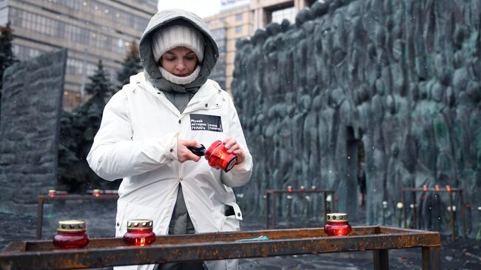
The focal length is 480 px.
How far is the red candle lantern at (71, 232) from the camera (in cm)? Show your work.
Edge pixels: (53, 238), (89, 238)
Real size ≈ 10.1 cm
Size in pixels = 89 - 53 = 36 px
Distance = focal length · real size / size in pixels = 480 · 10.1 / 36 = 134.7 cm
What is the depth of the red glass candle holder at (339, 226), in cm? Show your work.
Edge pixels: (324, 227), (351, 227)
Real size ≈ 9.3 cm
Size in pixels = 351 - 324 = 27 px
Distance = focal length · real size / size in pixels = 480 · 9.3 / 27 = 165.3 cm
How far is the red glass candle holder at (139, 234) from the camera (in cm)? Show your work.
Edge pixels: (123, 236), (155, 236)
Real size ≈ 9.7 cm
Size in pixels = 155 - 123 = 32 px
Distance = focal length · real size / size in pixels = 480 · 9.7 / 32 = 145.5 cm
